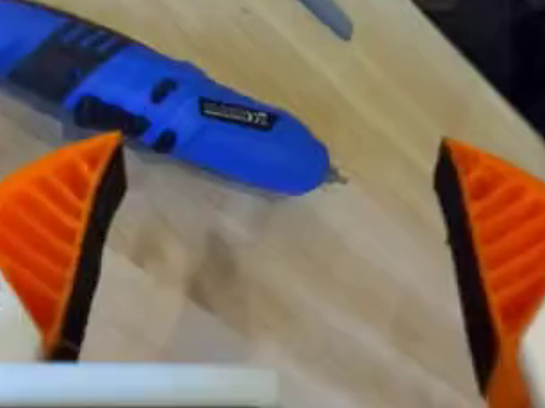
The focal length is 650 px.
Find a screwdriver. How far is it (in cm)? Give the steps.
Pixel: (134, 95)
Endpoints: (133, 143), (165, 56)
Size in the image = √((165 - 133)² + (143 - 56)²) = 93 px
True size ≈ 4.5 cm
Depth = focal length · true size / size in the image = 650 · 4.5 / 93 = 31.5 cm
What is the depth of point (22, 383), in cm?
14.0
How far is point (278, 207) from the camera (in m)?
0.387
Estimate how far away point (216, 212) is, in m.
0.358
